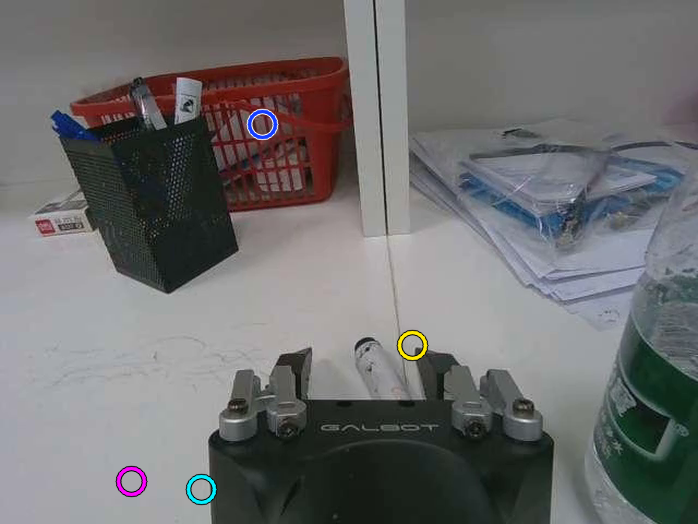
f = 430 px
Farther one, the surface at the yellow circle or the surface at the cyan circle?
the surface at the yellow circle
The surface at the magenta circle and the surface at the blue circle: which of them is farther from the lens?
the surface at the blue circle
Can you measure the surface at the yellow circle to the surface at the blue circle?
approximately 23.6 centimetres
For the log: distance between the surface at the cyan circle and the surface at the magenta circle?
approximately 3.3 centimetres
